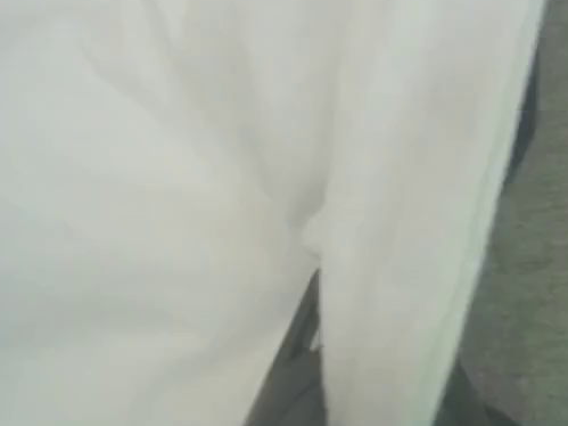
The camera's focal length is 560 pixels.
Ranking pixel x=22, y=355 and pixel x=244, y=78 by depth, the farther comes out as pixel x=22, y=355.
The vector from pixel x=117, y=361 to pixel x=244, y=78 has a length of 7 cm.
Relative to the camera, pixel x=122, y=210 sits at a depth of 14 cm.
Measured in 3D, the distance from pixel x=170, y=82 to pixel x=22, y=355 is 8 cm.
